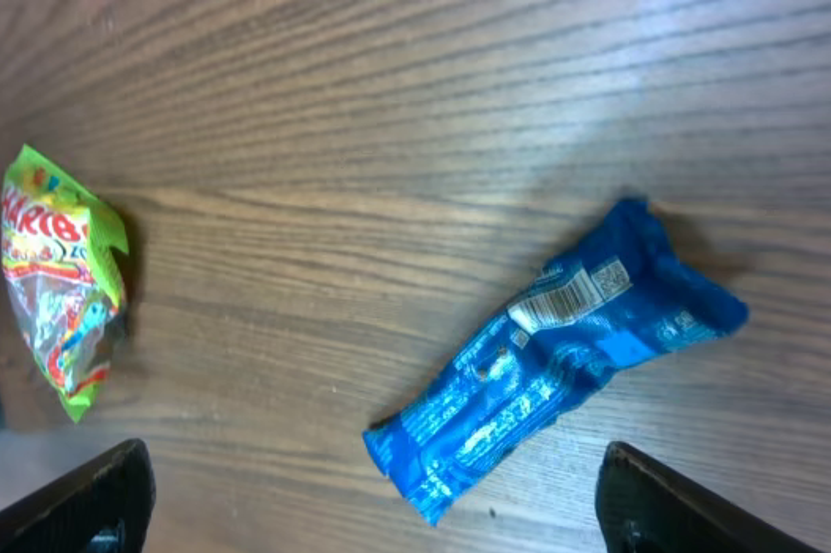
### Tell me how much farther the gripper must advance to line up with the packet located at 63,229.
0.238 m

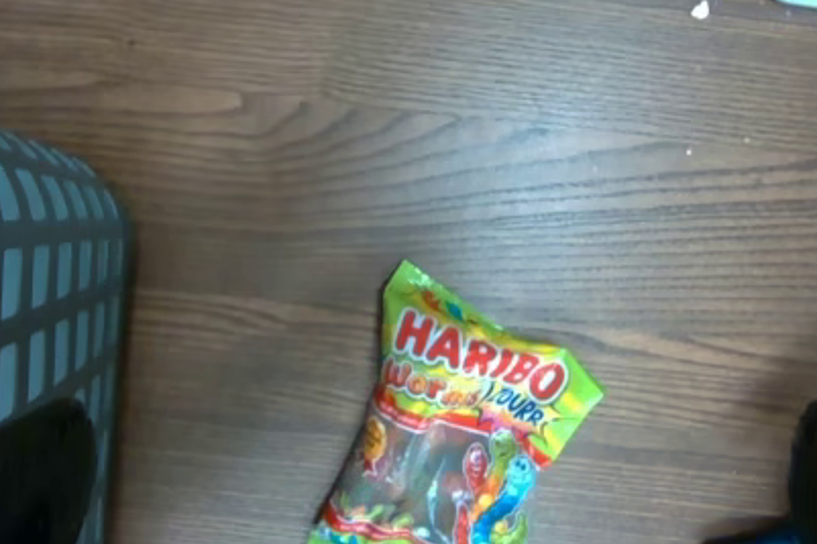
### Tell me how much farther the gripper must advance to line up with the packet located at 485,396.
0.218 m

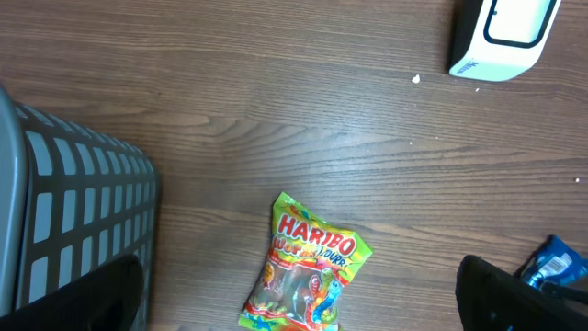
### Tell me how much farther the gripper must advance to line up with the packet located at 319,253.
0.218 m

